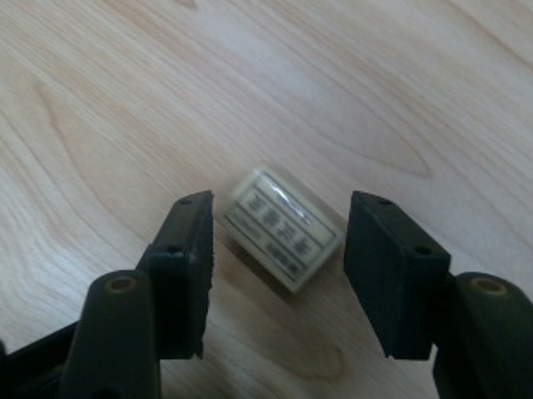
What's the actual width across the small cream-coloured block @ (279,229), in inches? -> Somewhere near 0.9 in.
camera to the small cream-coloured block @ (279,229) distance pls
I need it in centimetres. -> Estimated at 10.9 cm.
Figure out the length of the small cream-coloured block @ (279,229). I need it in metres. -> About 0.035 m, I think.
